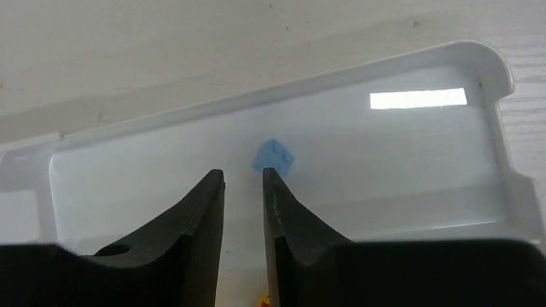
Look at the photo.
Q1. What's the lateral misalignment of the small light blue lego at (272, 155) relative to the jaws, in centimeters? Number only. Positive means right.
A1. +1.4

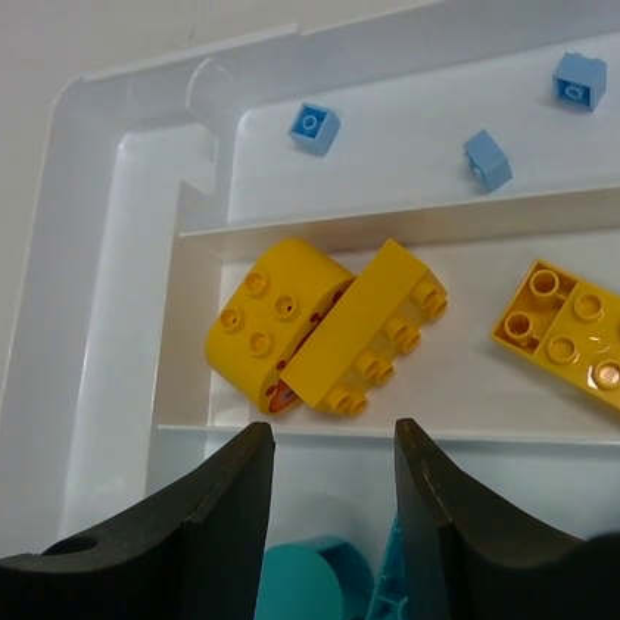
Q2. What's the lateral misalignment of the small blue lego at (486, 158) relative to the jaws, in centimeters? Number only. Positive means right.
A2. +5.5

